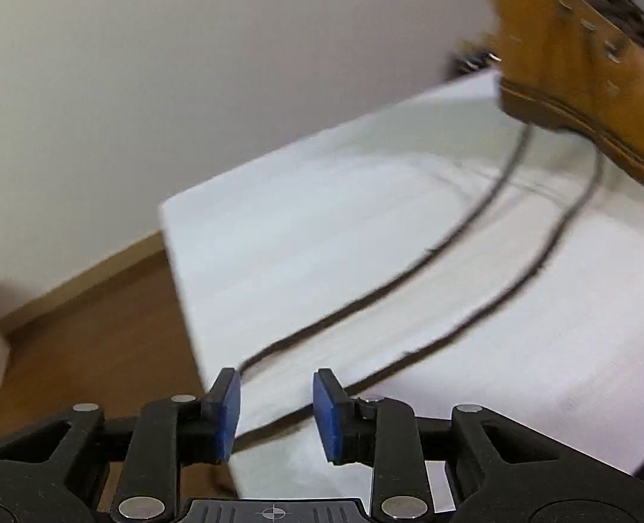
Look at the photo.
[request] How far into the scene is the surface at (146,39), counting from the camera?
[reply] 4.2 ft
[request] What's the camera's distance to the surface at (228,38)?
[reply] 4.7 ft
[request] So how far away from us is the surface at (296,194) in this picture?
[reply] 1.2 ft
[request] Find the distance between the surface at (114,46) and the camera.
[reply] 4.1 ft
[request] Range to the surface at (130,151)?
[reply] 4.8 ft
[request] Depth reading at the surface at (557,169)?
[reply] 1.0 ft
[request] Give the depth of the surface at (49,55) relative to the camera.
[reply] 3.7 ft
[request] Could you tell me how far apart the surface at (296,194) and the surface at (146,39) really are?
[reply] 4.2 ft
